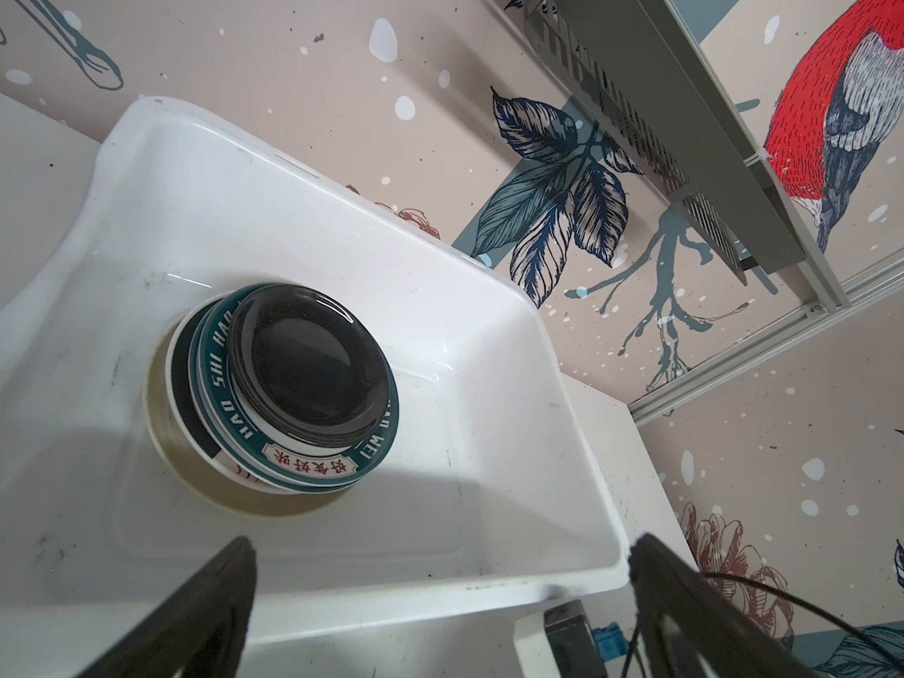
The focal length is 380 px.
Swinging the camera right or left: which one points it more away from the lettered plates near x=312, y=468?
=> Right
If an object sitting exactly at the photo's centre swapped places with the lettered plates near x=312, y=468, which way would that object move, left or right?
=> Left
